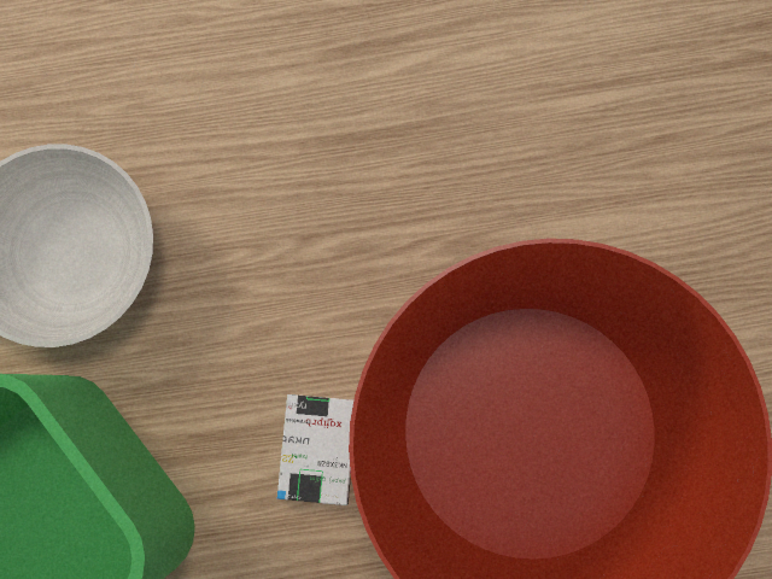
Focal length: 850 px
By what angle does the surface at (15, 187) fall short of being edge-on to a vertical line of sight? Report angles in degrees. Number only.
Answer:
39
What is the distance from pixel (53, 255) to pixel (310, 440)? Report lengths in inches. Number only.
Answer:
8.1
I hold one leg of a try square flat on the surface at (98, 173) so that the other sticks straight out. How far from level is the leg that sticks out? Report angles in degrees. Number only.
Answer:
36
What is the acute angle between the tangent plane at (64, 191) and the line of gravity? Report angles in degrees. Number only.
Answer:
55
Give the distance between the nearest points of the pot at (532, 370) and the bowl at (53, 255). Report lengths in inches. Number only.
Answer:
6.2
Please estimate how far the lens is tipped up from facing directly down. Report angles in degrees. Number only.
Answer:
7
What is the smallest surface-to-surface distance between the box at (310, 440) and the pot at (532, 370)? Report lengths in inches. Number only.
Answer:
1.0
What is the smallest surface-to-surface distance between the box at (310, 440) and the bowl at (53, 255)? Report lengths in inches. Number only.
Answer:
4.3
